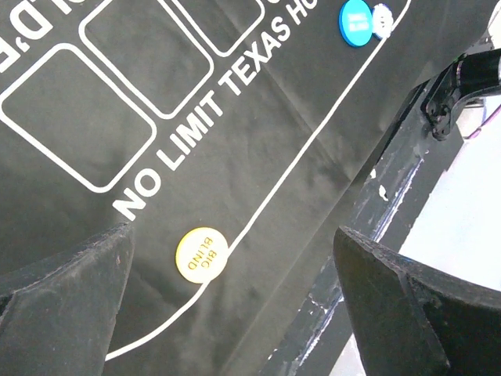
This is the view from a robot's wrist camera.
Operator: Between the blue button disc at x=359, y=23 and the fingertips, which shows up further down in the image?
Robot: the fingertips
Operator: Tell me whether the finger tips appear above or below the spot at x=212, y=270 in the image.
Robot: above
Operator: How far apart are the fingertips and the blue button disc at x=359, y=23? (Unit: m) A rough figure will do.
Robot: 0.34
